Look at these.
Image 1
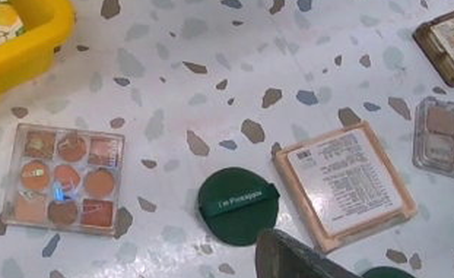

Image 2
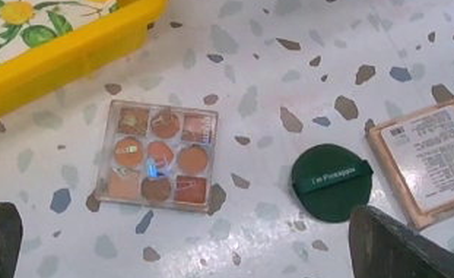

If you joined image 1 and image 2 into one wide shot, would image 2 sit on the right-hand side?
no
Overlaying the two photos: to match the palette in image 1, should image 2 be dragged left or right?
left
